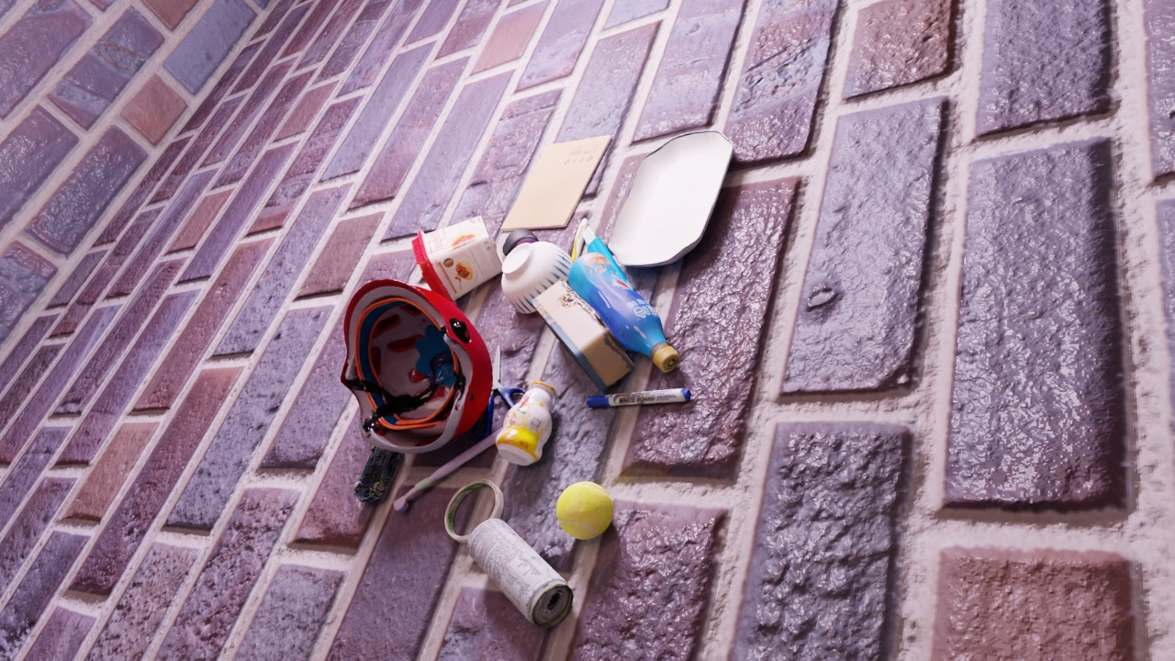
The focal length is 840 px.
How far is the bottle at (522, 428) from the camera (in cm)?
110.3
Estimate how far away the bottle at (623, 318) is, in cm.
112.4
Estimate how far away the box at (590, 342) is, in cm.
112.9
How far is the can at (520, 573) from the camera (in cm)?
96.9
